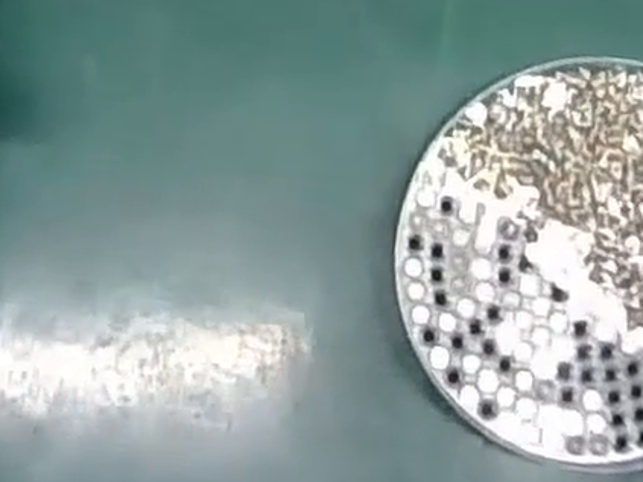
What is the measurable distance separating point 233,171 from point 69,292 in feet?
0.19

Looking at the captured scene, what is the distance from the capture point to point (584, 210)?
0.32 m

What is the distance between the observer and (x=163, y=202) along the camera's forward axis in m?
0.34

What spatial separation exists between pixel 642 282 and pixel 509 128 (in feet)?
0.19

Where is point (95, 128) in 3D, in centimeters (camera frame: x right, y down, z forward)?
(-6.6, -3.3, 33.6)

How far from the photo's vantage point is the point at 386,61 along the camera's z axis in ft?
1.11

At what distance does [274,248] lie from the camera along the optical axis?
0.34 metres

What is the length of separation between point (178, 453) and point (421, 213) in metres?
0.10

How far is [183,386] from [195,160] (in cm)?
6.6

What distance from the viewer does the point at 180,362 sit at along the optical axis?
33.2 cm

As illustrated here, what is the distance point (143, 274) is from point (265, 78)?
0.07 metres

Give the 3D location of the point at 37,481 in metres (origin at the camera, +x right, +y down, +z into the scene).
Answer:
(-0.080, 0.068, 0.327)

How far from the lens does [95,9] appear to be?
1.109ft

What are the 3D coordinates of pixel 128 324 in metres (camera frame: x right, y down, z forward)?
(-0.055, 0.024, 0.332)

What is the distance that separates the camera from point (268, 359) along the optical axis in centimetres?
33.1

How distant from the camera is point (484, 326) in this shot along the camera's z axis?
1.052ft

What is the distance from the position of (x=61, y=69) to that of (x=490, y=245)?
134 mm

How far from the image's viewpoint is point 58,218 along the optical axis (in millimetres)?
332
